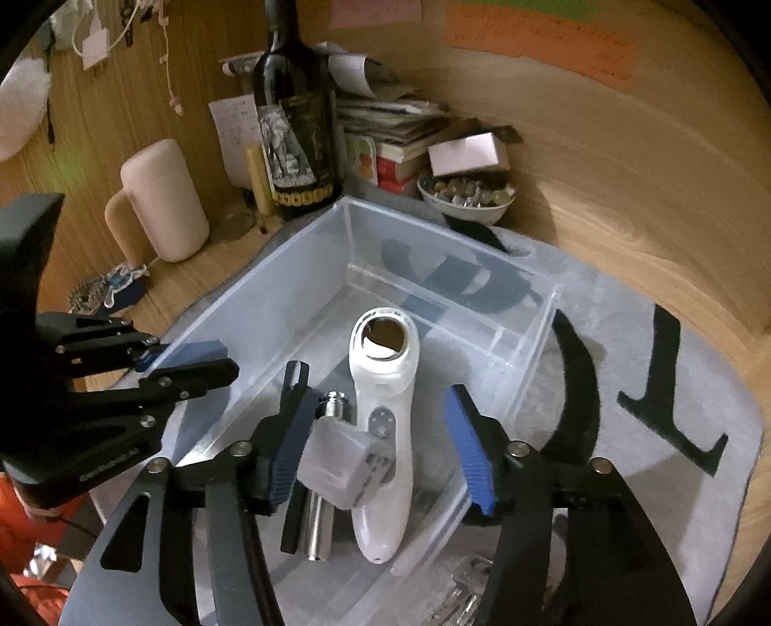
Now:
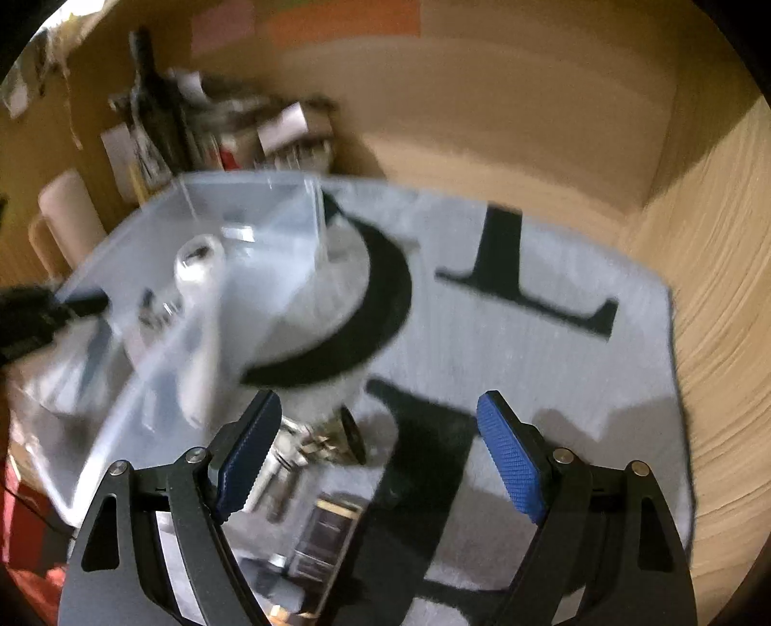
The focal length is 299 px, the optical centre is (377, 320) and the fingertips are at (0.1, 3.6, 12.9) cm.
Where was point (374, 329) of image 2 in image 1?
[568, 462]
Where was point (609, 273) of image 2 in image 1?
[731, 408]
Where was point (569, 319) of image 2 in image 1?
[697, 455]
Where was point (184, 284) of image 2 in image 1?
[365, 376]
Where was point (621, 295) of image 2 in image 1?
[732, 432]
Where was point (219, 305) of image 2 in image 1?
[409, 414]
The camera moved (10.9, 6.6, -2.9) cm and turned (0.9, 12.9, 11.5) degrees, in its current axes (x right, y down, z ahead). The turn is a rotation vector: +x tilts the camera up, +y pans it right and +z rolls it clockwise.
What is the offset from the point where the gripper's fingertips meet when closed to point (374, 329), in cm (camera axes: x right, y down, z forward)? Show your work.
Same point in image 1: (568, 462)
Lens distortion: too large to triangulate
Depth ≈ 20.7 cm
Right of the camera = (x − centre x) × depth ÷ focal length = (374 − 377) × 20.7 ÷ 299 = -0.2 cm
Down from the camera = (y − centre y) × depth ÷ focal length = (329 − 320) × 20.7 ÷ 299 = 0.6 cm
Offset = (right, down, depth) − fingertips = (-0.2, 0.6, 20.7) − (0.1, 3.6, 12.9) = (-0.3, -3.0, 7.8) cm
If I closed now, would that point be between the fingertips? no
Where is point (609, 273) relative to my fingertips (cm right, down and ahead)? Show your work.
Same point in image 1: (731, 408)
Lens distortion: too large to triangulate
Depth ≈ 23.1 cm
Right of the camera ≈ 23.3 cm
Down from the camera ≈ -4.7 cm
Offset = (right, down, depth) − fingertips = (23.3, -4.7, 23.1) − (0.1, 3.6, 12.9) = (23.2, -8.3, 10.2) cm
If I closed now, would that point be between the fingertips? no
